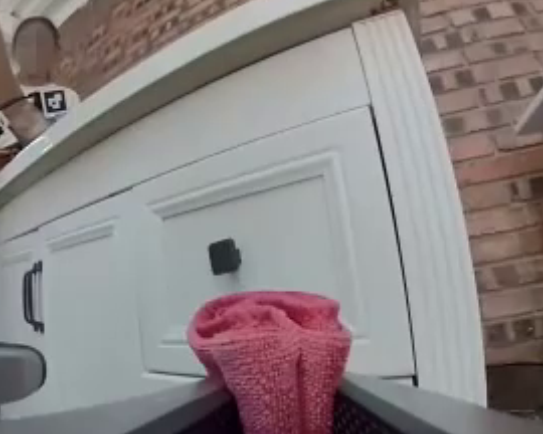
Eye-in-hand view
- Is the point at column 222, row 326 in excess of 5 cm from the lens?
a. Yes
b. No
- a
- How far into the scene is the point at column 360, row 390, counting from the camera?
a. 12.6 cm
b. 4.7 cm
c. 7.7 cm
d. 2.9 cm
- c
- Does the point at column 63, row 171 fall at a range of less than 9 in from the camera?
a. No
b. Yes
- a
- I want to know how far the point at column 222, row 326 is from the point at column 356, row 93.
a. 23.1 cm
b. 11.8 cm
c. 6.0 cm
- a
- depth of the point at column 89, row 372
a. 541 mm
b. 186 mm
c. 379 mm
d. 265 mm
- c
